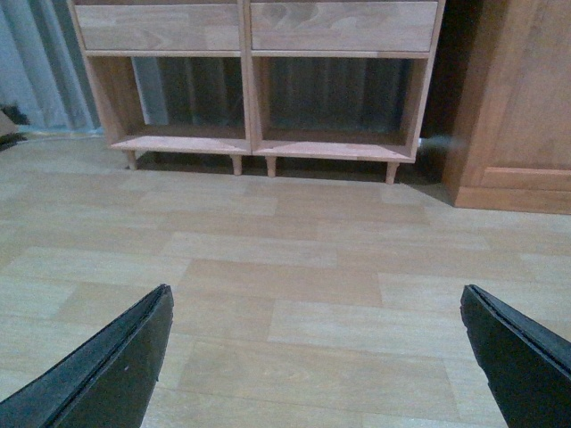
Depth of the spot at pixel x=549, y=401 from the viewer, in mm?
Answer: Roughly 72 millimeters.
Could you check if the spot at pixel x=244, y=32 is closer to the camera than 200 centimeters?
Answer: yep
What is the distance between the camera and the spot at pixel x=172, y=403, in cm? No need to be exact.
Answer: Maybe 61 centimeters.
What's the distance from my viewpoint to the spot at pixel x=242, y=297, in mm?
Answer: Estimated at 830 millimeters.
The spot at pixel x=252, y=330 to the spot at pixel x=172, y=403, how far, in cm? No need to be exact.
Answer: Just about 20 centimeters.
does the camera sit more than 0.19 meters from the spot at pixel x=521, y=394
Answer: nope
